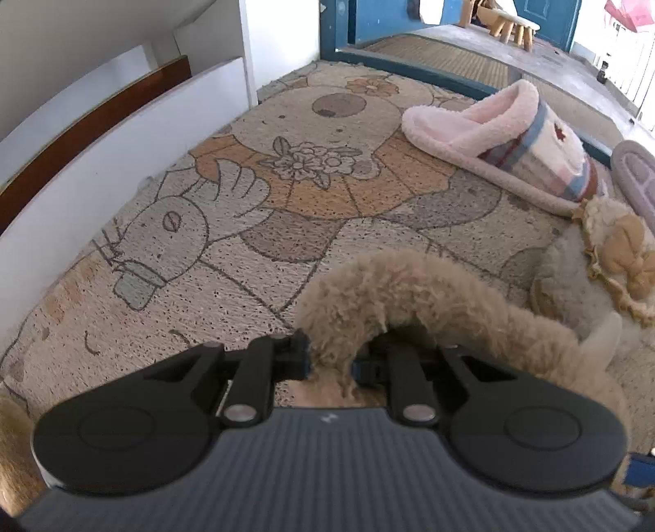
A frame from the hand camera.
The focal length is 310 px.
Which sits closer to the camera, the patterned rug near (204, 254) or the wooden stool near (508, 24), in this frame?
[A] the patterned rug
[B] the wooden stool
A
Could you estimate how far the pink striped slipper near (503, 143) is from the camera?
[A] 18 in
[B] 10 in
B
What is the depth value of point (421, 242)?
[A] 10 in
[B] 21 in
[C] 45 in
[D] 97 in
A
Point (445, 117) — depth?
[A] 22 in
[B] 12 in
B
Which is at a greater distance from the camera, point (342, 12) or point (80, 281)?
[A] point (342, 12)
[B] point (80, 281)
A
